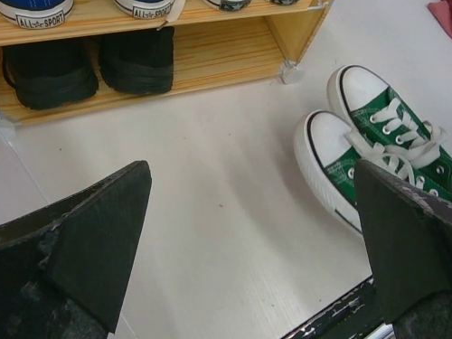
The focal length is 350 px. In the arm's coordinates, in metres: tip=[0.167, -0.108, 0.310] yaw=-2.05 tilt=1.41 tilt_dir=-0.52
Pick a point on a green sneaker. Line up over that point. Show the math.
Green sneaker: pixel (361, 97)
Where the gripper would land: (191, 267)
Offset right in the image ≈ 0.174 m
Offset up in the image ≈ 0.174 m
Image right, in the arm's axes = (cos(yaw), sin(yaw)) = (cos(-2.05), sin(-2.05)) = (-0.461, -0.887)
Image up, in the arm's axes = (-sin(yaw), cos(yaw)) = (0.887, -0.461)
Move = offset right * image right + offset up * image up = 0.174 * (-0.461, -0.887) + 0.174 * (0.887, -0.461) = (0.074, -0.235) m
New position = tip + move = (0.167, -0.108) + (0.074, -0.235) = (0.241, -0.343) m
Length of the move = sqrt(0.074^2 + (-0.235)^2) = 0.246 m
Lined up before the move (within 0.02 m)? 0.246 >= 0.02, so no
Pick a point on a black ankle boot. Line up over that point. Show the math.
Black ankle boot: pixel (51, 74)
Where the gripper would land: (191, 267)
Offset right in the image ≈ -0.176 m
Offset up in the image ≈ 0.186 m
Image right, in the arm's axes = (cos(yaw), sin(yaw)) = (cos(-2.05), sin(-2.05)) = (-0.461, -0.887)
Image up, in the arm's axes = (-sin(yaw), cos(yaw)) = (0.887, -0.461)
Move = offset right * image right + offset up * image up = -0.176 * (-0.461, -0.887) + 0.186 * (0.887, -0.461) = (0.246, 0.070) m
New position = tip + move = (0.167, -0.108) + (0.246, 0.070) = (0.413, -0.038) m
Length of the move = sqrt(0.246^2 + 0.070^2) = 0.256 m
Lined up before the move (within 0.02 m)? 0.256 >= 0.02, so no
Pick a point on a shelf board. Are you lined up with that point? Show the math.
Shelf board: pixel (228, 53)
Where the gripper would land: (191, 267)
Offset right in the image ≈ 0.031 m
Offset up in the image ≈ 0.308 m
Image right, in the arm's axes = (cos(yaw), sin(yaw)) = (cos(-2.05), sin(-2.05)) = (-0.461, -0.887)
Image up, in the arm's axes = (-sin(yaw), cos(yaw)) = (0.887, -0.461)
Move = offset right * image right + offset up * image up = 0.031 * (-0.461, -0.887) + 0.308 * (0.887, -0.461) = (0.259, -0.169) m
New position = tip + move = (0.167, -0.108) + (0.259, -0.169) = (0.426, -0.277) m
Length of the move = sqrt(0.259^2 + (-0.169)^2) = 0.309 m
Lined up (within 0.02 m)? 0.309 >= 0.02, so no
